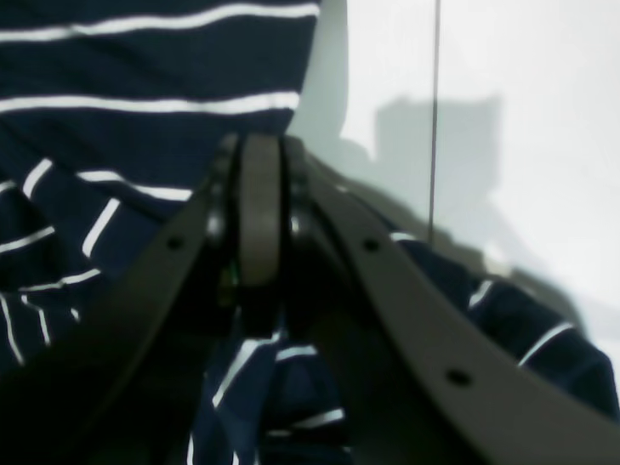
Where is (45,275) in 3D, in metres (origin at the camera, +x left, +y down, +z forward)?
(0.127, 0.020, 0.214)

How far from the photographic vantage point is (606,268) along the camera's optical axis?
17.6cm

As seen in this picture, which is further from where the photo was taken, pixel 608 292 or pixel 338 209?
pixel 608 292

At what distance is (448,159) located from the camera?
0.565 feet

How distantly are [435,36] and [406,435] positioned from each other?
0.14 metres

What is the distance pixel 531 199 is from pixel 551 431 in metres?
0.13

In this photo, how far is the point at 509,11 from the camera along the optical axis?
15.1cm

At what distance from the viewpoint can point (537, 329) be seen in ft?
0.52

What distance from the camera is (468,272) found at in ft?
0.60

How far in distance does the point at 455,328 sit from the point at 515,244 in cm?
12.5

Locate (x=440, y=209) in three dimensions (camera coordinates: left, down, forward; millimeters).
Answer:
(-49, -9, 180)

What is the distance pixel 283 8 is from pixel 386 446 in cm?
12.9

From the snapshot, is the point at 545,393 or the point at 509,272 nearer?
the point at 545,393

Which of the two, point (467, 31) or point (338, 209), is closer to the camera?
point (338, 209)

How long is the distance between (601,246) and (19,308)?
10.03 inches

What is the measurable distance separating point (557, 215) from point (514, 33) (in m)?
0.07

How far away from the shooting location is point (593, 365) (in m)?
0.15

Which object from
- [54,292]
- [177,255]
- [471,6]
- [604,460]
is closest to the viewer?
[604,460]

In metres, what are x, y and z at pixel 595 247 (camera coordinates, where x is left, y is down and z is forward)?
(-0.101, 0.005, 0.174)

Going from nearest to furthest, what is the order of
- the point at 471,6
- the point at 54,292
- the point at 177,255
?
the point at 177,255 < the point at 471,6 < the point at 54,292

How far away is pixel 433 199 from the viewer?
179mm

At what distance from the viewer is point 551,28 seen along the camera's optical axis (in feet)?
0.49

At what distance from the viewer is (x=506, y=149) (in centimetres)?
16.7
